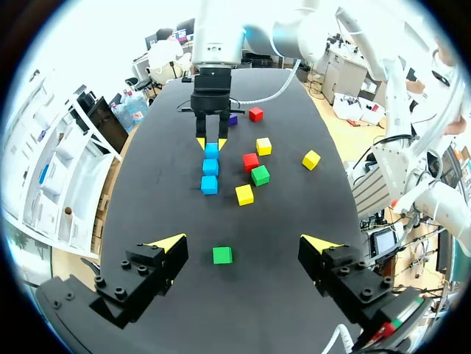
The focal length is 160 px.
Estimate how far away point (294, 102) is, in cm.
49.7
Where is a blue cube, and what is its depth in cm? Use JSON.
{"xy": [208, 181], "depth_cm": 32.9}
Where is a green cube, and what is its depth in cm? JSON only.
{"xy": [260, 176], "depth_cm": 32.6}
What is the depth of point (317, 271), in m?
0.07
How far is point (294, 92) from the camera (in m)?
0.53
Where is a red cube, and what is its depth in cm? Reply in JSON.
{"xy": [251, 160], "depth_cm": 34.6}
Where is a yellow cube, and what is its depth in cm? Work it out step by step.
Position in the image: (244, 193)
Edges: (242, 186), (247, 203)
Span in pixels = sqrt((247 - 242)^2 + (203 - 186)^2) = 18 px
Physical span ≈ 3.6 cm
Depth = focal length * physical span / span in pixels = 160 * 3.6 / 18 = 32.0 cm
